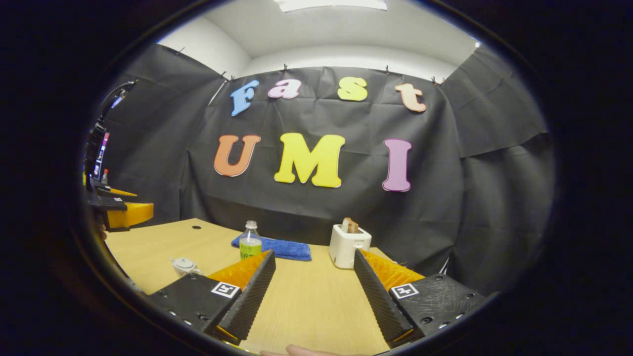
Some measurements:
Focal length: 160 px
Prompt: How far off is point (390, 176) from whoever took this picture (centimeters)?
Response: 70.3cm

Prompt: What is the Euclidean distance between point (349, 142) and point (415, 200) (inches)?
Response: 18.8in

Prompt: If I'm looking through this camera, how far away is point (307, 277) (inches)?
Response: 17.3in

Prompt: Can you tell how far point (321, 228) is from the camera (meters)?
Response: 0.765m

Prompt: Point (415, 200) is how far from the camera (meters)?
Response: 0.661m

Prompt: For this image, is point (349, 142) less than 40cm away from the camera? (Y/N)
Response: N

